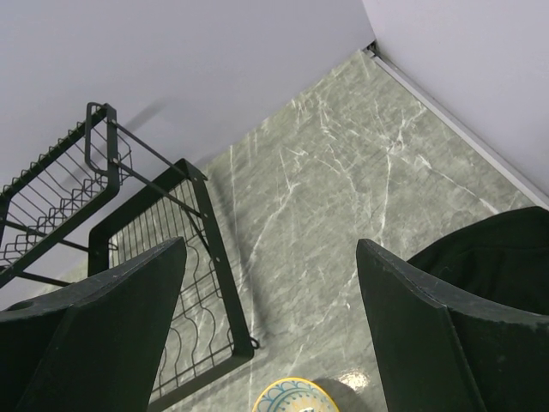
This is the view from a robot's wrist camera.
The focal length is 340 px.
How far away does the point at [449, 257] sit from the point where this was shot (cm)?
About 40.6 cm from the camera.
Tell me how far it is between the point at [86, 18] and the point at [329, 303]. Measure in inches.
Just about 21.1 in.
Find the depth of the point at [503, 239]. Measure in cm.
38.3 cm.
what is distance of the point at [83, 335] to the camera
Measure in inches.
Approximately 2.9 in.
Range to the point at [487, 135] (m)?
0.465 m from the camera.
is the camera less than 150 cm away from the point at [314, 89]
Yes.
